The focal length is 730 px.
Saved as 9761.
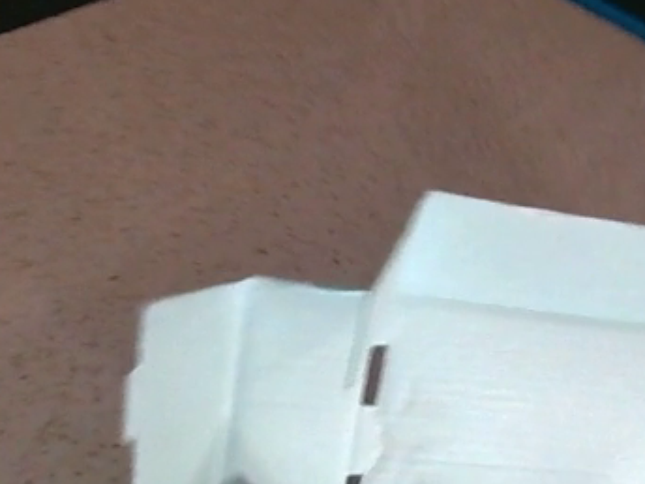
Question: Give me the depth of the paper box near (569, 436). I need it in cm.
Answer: 24.0

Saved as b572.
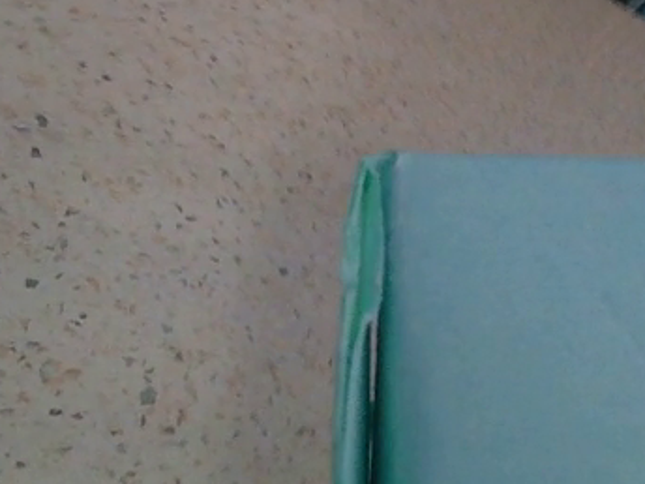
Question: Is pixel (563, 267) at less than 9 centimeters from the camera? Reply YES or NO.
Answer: YES

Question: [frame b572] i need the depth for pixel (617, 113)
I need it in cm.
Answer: 44.5

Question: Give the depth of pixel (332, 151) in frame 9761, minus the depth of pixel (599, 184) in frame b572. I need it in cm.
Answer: 36.3

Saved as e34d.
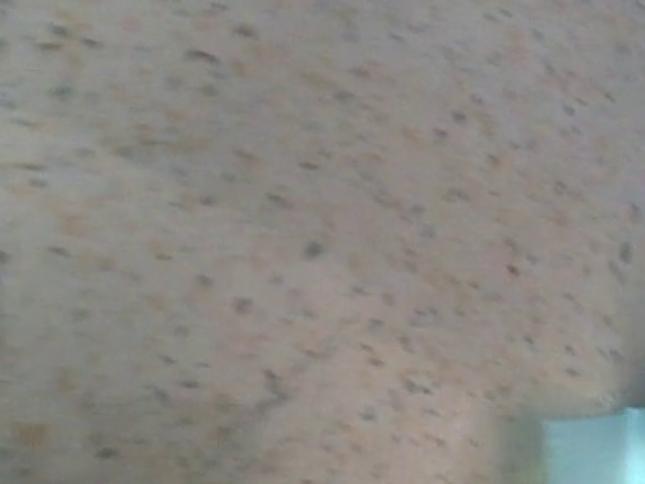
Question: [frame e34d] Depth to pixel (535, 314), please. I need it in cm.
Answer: 17.7

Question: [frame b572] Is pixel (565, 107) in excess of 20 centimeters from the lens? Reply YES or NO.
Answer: YES

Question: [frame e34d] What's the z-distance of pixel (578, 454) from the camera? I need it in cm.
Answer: 18.0

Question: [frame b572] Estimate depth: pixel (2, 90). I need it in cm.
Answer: 20.7

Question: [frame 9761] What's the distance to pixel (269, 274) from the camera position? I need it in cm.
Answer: 35.2

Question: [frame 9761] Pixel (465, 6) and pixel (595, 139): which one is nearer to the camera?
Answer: pixel (595, 139)

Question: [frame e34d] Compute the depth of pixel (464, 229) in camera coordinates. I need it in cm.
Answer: 16.8

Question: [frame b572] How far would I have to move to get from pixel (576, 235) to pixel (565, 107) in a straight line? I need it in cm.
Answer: 37.3

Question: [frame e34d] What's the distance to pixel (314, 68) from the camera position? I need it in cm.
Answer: 15.2

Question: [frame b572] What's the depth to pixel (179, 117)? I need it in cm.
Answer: 23.8

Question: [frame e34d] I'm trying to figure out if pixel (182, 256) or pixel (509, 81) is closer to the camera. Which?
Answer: pixel (182, 256)

